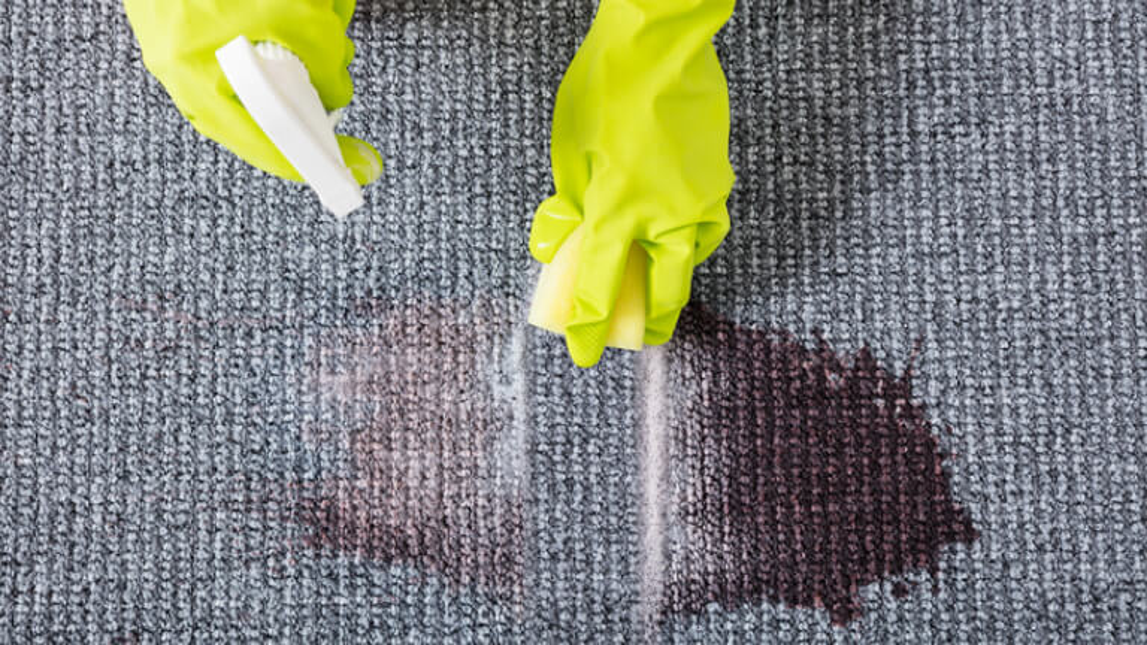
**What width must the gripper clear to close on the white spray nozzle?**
3.1 cm

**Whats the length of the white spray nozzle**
10.0 cm

